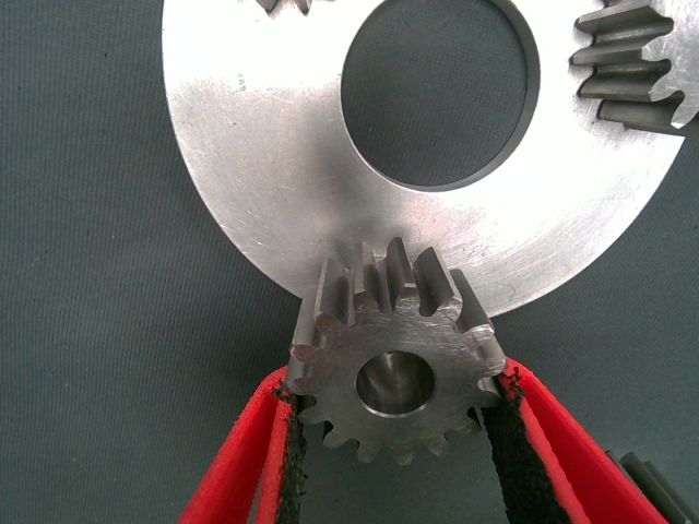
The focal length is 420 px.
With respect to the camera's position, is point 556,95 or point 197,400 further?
point 197,400

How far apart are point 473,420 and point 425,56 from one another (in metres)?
0.09

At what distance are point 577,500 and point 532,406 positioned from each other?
16 millimetres

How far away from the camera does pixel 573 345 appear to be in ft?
0.47

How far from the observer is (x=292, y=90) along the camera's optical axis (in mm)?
102

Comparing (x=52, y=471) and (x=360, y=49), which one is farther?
(x=52, y=471)

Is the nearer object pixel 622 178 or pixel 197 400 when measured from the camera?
pixel 622 178

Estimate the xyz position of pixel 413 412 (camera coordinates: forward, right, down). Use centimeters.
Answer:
(8.1, 1.1, 3.0)

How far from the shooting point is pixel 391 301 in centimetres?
7.5

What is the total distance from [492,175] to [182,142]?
3.18 inches

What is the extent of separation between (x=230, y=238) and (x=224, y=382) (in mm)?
56

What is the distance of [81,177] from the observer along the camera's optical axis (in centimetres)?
11.5

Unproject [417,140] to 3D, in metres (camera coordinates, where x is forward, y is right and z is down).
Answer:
(0.114, 0.017, -0.032)

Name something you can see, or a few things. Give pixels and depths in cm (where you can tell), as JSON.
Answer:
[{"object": "round steel plate", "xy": [273, 186], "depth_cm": 11.1}, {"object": "smaller gear", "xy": [395, 354]}]

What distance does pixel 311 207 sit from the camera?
0.372ft

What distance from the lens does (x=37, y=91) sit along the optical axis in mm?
106

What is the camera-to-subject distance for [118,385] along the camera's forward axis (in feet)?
0.46

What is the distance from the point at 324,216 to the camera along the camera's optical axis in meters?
0.11
